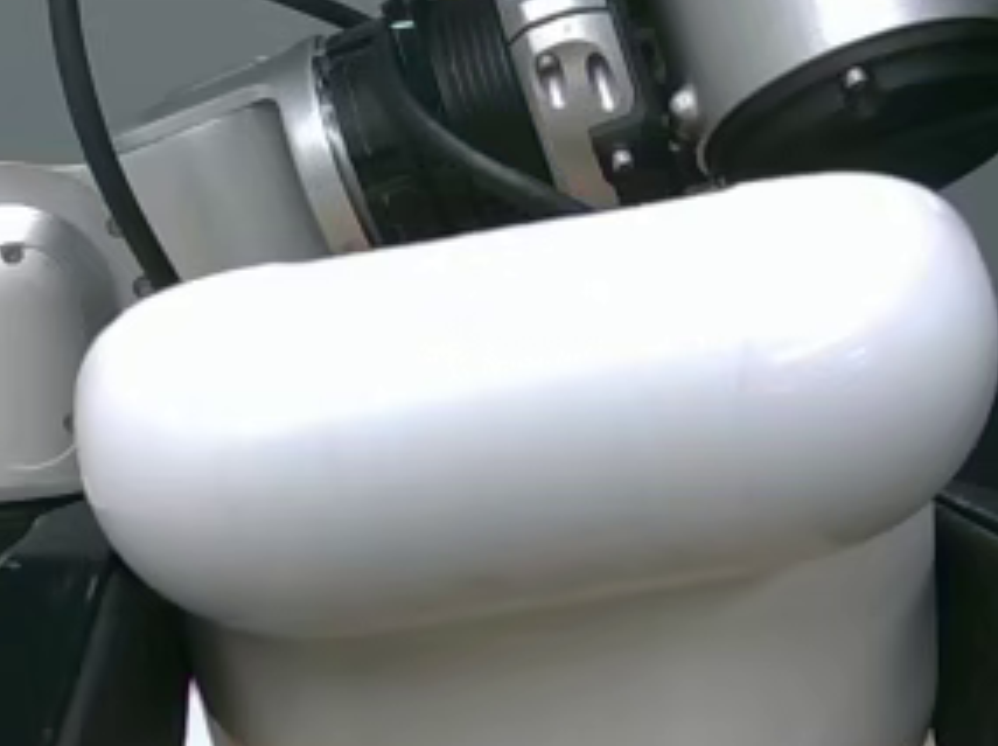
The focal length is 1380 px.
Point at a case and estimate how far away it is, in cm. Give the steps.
Location: (558, 520)
Edges: (186, 615), (939, 491)
Size in pixels = √((939 - 186)² + (615 - 491)²) = 763 px
Actual size ≈ 4.4 cm
Distance from the camera = focal length × actual size / size in pixels = 1380 × 4.4 / 763 = 8.0 cm
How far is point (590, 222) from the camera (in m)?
0.079
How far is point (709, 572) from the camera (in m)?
0.081
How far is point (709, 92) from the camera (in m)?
0.257
